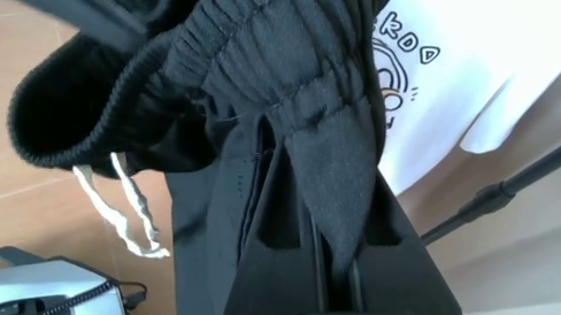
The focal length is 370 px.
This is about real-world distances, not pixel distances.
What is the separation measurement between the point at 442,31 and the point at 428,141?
0.863 ft

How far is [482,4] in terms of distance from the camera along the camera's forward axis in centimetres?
48.4

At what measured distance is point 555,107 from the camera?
1.861ft

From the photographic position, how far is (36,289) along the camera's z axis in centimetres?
85.0

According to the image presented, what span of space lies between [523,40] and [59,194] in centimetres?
128.7

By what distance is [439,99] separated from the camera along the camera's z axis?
2.070 ft

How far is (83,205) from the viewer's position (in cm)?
119.0

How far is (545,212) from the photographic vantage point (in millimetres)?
702

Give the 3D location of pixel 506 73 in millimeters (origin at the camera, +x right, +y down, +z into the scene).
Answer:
(344, -129, 549)

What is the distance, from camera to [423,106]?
25.65 inches

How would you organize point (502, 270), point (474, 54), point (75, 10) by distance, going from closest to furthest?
1. point (75, 10)
2. point (474, 54)
3. point (502, 270)

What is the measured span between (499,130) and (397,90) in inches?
7.18

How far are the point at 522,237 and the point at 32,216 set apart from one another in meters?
1.331

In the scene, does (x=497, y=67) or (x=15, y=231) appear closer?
(x=497, y=67)

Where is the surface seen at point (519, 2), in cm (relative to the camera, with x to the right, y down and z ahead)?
(31.3, -20.3, 46.8)

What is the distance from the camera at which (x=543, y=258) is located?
2.352 feet

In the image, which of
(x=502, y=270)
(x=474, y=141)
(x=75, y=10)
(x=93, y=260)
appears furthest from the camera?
(x=93, y=260)

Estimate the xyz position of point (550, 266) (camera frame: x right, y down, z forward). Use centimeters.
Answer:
(51.6, 20.8, 69.7)

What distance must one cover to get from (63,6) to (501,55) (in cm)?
56.8

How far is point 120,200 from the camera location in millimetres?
1217

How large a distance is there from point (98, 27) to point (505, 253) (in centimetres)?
93.5

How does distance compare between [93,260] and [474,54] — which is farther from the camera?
[93,260]
